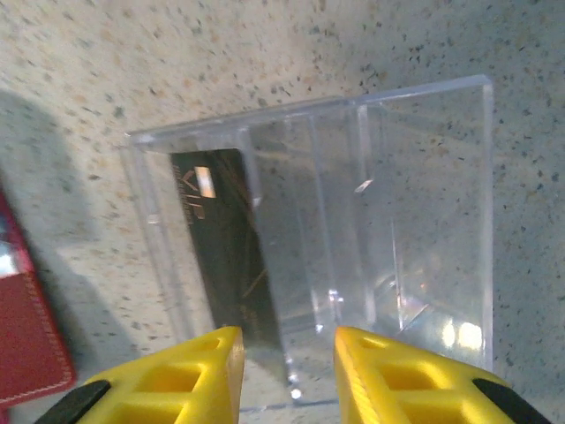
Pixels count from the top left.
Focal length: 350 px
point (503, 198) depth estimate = 6.7 inches
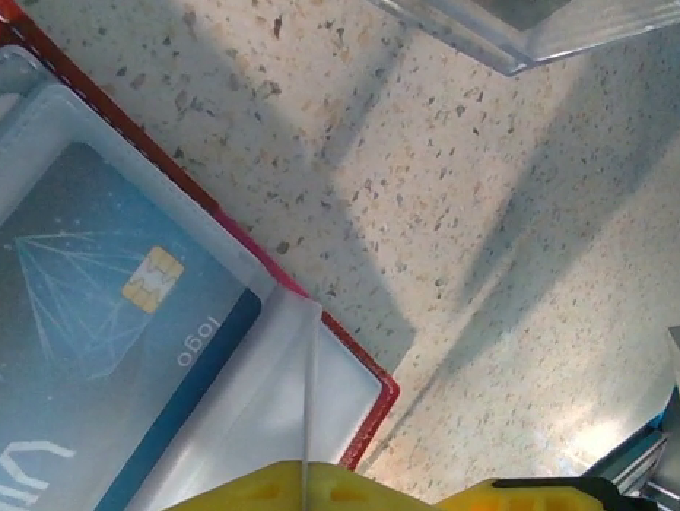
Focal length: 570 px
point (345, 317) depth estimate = 6.4 inches
